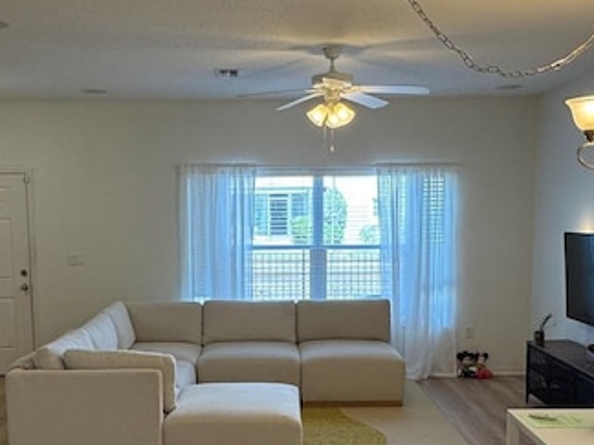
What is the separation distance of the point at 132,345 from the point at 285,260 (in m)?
1.67

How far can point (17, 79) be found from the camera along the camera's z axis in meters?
5.72

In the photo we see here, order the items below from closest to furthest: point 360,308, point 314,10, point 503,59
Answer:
1. point 314,10
2. point 503,59
3. point 360,308

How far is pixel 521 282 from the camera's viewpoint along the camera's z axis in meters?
7.12

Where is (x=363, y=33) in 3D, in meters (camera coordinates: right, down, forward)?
(0.38, -1.08, 4.42)

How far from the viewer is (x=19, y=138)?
6.88 meters

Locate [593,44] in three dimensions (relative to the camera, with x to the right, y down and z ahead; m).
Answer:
(1.81, -1.08, 4.76)

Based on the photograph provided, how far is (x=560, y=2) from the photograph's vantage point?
3.79m

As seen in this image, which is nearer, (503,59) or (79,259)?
(503,59)

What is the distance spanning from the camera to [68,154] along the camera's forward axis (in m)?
6.91

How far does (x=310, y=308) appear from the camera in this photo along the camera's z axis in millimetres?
6548

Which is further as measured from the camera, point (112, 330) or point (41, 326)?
point (41, 326)

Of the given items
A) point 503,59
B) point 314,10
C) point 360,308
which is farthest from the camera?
point 360,308

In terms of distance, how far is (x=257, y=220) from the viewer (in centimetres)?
700

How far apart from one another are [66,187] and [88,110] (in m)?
0.74

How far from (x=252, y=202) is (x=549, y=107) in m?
2.77

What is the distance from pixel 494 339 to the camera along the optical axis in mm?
7101

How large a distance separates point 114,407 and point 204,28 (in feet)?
7.10

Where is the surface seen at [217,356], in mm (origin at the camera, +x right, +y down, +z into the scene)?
(-634, 1063, 5768)

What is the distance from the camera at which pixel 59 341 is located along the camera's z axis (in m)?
4.57

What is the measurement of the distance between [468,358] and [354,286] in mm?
1263

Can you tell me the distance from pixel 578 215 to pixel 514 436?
3.37m
